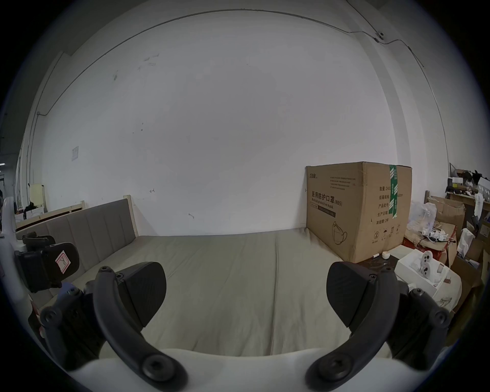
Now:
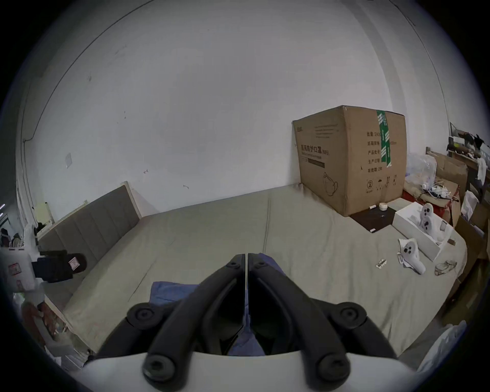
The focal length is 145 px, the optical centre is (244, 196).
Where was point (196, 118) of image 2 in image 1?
[213, 149]
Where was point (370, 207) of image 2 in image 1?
[374, 256]
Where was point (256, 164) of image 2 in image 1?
[265, 205]
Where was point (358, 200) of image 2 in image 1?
[364, 250]
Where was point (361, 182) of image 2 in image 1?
[369, 233]
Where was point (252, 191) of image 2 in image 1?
[258, 230]
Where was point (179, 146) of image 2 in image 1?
[192, 174]
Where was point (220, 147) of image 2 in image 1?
[233, 183]
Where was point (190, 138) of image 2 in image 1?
[204, 168]
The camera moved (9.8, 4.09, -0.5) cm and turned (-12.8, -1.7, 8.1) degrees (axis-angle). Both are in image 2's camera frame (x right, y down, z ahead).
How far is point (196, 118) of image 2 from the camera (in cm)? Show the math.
Match in image 1: (213, 149)
Lens distortion: too large to triangulate
Estimated depth ~ 94.6 cm
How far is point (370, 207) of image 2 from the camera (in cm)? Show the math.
Match in image 1: (374, 256)
Lens distortion: too large to triangulate
Estimated depth ~ 56.7 cm
